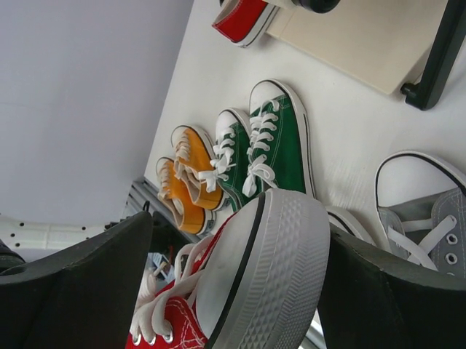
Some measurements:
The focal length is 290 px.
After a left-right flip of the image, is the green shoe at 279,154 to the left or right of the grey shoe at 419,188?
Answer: Right.
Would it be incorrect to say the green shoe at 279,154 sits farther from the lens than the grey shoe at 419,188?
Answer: No.
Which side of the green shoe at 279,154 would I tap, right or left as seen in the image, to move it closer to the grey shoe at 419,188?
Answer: Left.
